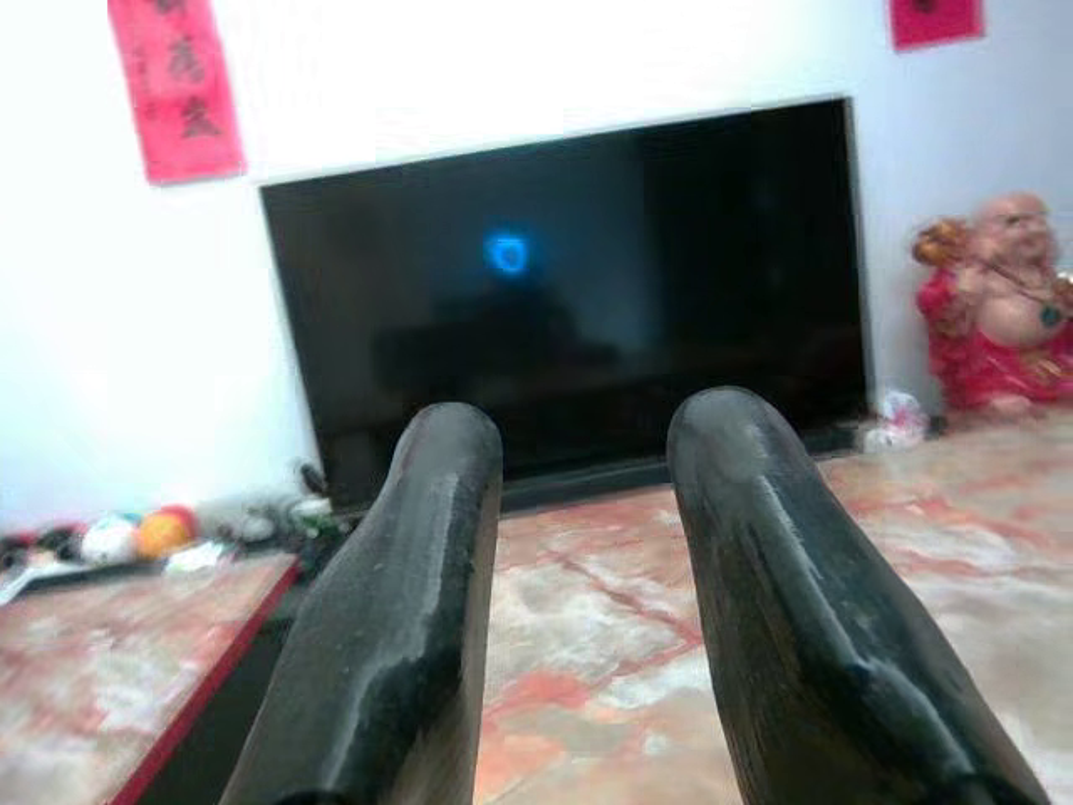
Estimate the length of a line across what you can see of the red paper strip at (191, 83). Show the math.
Actual size ~ 18.6 cm
Edge pixels: (129, 97), (227, 75)
Apparent size = sqrt((227 - 129)**2 + (97 - 75)**2) = 100 px
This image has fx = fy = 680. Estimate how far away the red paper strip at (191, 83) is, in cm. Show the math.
Depth = focal length * actual size / apparent size = 680 * 18.6 / 100 = 126.5 cm
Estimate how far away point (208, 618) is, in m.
0.698
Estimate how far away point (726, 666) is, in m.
0.081
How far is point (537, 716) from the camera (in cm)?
45.6
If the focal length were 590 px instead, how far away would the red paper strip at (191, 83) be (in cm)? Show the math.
Depth = focal length * actual size / apparent size = 590 * 18.6 / 100 = 109.7 cm
